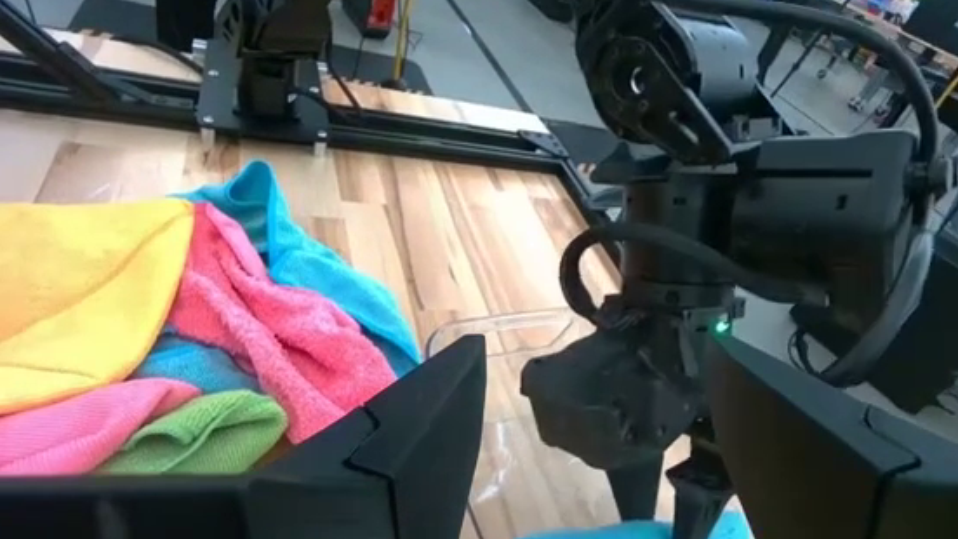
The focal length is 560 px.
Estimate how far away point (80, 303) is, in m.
0.349
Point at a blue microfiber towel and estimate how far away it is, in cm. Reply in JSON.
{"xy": [308, 266], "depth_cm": 44.4}
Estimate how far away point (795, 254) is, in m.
0.232
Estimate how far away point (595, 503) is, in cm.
40.9
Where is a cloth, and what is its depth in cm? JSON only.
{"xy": [61, 437], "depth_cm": 25.8}
